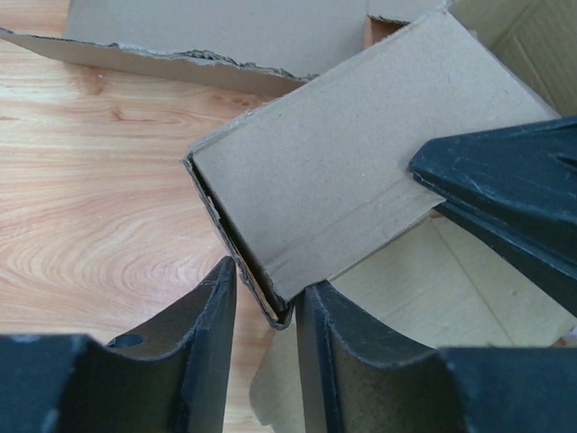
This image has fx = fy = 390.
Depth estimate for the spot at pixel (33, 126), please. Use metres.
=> 0.218m.
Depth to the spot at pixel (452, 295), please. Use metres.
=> About 0.226m.
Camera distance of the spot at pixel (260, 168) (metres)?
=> The depth is 0.123m.
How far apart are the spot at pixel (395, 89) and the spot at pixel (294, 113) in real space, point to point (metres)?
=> Looks like 0.035m.
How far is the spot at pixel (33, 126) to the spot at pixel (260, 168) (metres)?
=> About 0.173m, straight-line.
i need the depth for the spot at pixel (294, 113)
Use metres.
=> Somewhere near 0.129m.
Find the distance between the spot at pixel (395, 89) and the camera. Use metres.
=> It's 0.132m away.
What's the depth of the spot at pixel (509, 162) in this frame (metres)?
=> Maybe 0.112m.
